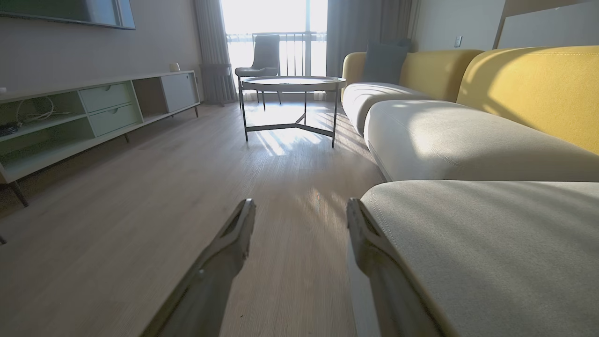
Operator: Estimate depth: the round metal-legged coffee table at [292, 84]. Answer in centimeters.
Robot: The distance between the lens and the round metal-legged coffee table at [292, 84] is 154.4 cm.
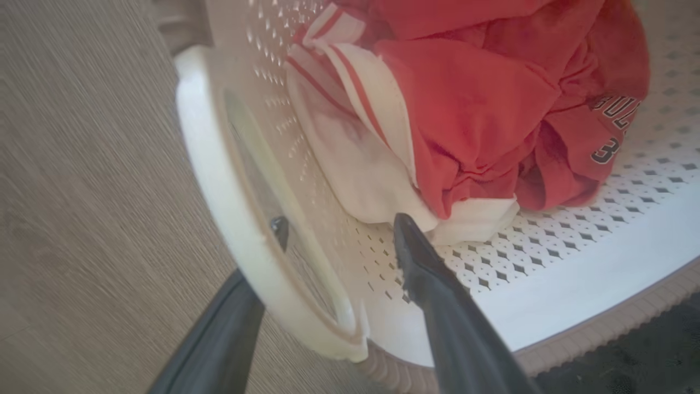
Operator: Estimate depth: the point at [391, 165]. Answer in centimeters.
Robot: The distance between the lens and the point at [391, 165] is 15.3 cm.
